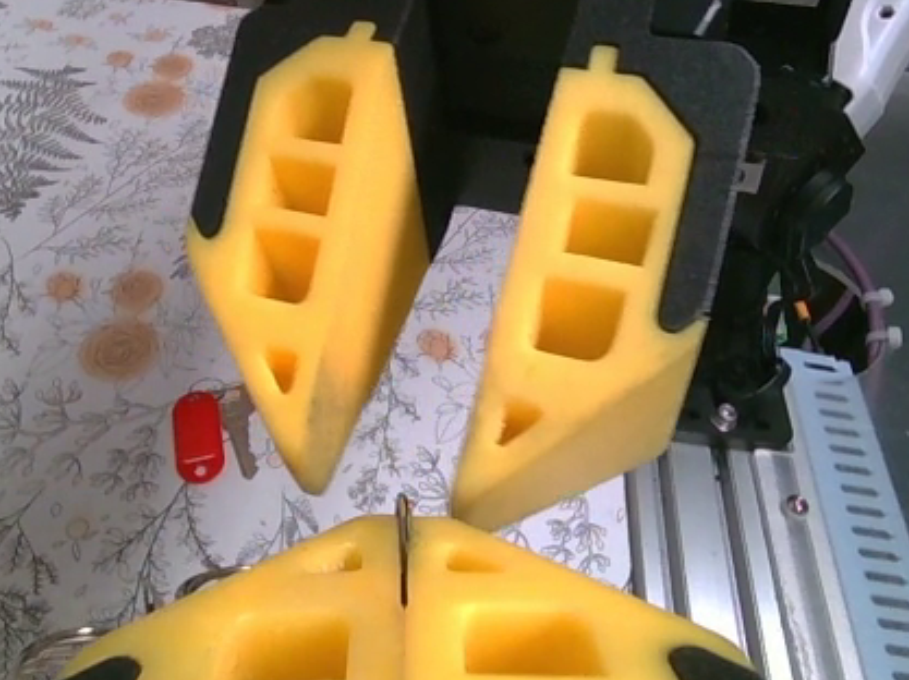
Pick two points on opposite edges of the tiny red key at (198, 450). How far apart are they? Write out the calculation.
True span ≈ 4.3 cm
Endpoints: (198, 393), (198, 482)
Span in pixels = 482 - 393 = 89 px
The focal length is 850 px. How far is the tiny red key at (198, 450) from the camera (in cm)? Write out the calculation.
Distance = focal length * true span / span in pixels = 850 * 4.3 / 89 = 41.1 cm
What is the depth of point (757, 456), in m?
0.41
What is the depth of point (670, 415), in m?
0.11
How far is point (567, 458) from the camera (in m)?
0.11
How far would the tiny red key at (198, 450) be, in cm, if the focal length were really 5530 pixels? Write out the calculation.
Distance = focal length * true span / span in pixels = 5530 * 4.3 / 89 = 267.2 cm
